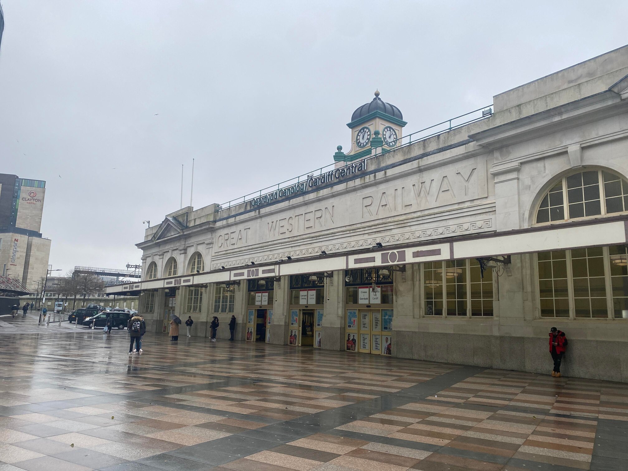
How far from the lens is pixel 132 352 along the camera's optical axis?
1892 cm

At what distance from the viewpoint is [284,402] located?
9.23m

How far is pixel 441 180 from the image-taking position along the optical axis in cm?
1858

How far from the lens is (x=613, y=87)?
13508mm

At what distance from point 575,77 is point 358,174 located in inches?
394

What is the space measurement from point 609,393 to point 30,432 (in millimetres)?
12086

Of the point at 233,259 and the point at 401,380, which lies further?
the point at 233,259

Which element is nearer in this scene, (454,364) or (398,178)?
(454,364)

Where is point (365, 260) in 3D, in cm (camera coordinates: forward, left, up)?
(1730, -194, -93)

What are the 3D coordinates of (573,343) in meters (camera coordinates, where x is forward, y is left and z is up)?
(14.15, -7.99, -3.31)

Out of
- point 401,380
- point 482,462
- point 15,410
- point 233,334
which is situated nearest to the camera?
point 482,462

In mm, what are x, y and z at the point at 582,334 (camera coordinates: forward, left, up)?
(14062, -8201, -3023)

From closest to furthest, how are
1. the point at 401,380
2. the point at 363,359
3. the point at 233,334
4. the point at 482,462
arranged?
the point at 482,462
the point at 401,380
the point at 363,359
the point at 233,334

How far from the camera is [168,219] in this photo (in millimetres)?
39531

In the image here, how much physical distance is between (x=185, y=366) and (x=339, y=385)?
587 cm

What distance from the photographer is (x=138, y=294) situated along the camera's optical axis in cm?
4409

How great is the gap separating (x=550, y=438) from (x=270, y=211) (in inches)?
887

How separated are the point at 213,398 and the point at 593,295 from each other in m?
11.8

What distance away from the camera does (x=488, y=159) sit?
17.1 m

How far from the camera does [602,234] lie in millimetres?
11266

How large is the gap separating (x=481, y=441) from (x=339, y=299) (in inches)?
650

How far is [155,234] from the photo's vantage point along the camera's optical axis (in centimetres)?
4238

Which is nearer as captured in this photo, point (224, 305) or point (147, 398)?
point (147, 398)
